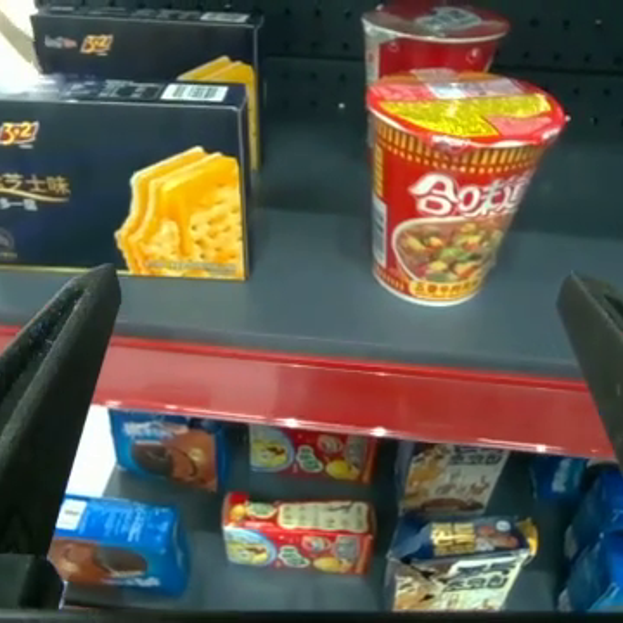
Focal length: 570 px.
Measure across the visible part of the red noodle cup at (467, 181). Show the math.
True size ≈ 11.3 cm
Edge pixels: (465, 75), (471, 296)
Size in pixels = √((471 - 465)² + (296 - 75)²) = 221 px
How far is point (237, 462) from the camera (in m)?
0.667
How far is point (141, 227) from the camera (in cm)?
30.5
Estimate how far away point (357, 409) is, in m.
0.285
